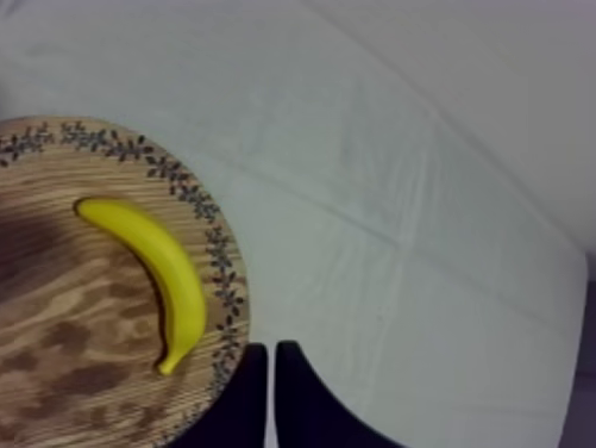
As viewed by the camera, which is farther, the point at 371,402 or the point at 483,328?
the point at 483,328

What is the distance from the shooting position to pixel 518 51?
20.00 inches

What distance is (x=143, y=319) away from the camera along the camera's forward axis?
368mm

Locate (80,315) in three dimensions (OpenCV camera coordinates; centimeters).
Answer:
(-17.5, 7.4, 33.8)

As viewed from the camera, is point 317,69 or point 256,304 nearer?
point 256,304

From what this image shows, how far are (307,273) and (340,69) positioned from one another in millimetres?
250

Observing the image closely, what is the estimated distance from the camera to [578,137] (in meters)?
0.620

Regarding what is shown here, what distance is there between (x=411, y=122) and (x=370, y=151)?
99 mm

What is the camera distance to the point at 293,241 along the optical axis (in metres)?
0.469

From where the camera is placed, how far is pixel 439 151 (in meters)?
0.632

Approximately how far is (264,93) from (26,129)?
9.56 inches

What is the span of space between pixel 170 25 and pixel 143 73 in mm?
62

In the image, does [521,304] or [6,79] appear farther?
[521,304]

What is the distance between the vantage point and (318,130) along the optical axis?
19.81 inches

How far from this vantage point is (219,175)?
1.400ft

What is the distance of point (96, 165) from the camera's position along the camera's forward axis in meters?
0.352

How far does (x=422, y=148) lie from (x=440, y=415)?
1.231 feet

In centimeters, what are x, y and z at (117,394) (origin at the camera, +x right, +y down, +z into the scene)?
(-15.0, 14.4, 34.6)

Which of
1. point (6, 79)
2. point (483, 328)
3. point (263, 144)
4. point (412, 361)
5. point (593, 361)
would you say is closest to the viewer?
point (6, 79)

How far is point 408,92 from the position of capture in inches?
23.97

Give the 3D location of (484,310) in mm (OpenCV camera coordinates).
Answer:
(294, 133, 670)

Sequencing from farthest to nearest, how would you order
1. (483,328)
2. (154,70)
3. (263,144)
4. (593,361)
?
(593,361) > (483,328) > (263,144) > (154,70)

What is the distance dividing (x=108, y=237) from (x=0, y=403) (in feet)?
0.552
